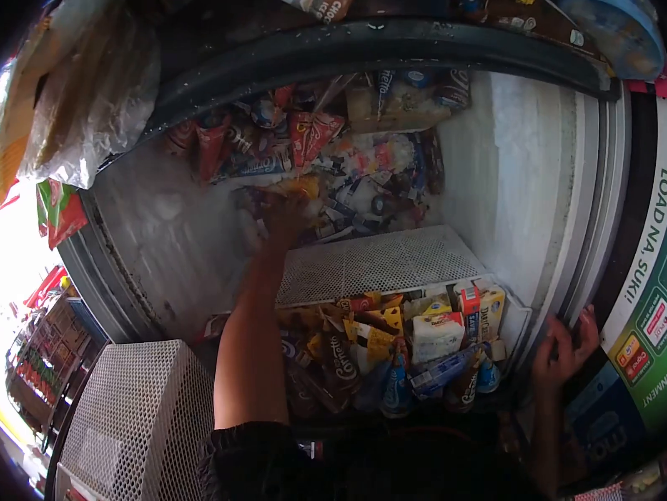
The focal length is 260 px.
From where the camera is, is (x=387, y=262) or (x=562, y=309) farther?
(x=387, y=262)

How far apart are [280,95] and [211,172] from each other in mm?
194

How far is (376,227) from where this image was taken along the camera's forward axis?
27.51 inches

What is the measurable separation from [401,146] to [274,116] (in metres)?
0.357

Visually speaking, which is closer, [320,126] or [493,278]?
[493,278]

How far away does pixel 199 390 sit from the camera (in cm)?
24.3

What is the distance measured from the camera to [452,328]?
30.2 cm

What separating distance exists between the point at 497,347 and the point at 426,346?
0.143m

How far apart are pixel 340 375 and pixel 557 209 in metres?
0.367

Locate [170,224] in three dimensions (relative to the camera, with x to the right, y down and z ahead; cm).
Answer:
(-27.4, -4.5, 36.6)

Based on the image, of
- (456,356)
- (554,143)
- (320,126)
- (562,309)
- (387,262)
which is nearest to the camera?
(554,143)

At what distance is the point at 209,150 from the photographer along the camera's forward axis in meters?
0.365

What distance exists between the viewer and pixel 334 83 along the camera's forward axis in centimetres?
29.1

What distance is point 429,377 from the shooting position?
1.089ft

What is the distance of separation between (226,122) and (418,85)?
30.4cm

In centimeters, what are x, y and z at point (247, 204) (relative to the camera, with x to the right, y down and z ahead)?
(-22.0, -11.6, 62.2)

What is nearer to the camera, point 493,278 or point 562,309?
point 562,309

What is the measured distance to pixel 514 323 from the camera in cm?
31.8

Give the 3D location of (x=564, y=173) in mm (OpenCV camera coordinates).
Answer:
(247, -86, 183)

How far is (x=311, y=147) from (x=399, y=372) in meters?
0.422

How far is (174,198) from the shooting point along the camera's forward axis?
0.372 metres

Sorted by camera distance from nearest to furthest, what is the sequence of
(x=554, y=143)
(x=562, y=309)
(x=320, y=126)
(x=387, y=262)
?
(x=554, y=143), (x=562, y=309), (x=320, y=126), (x=387, y=262)

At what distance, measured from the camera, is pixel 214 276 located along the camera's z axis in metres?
0.508
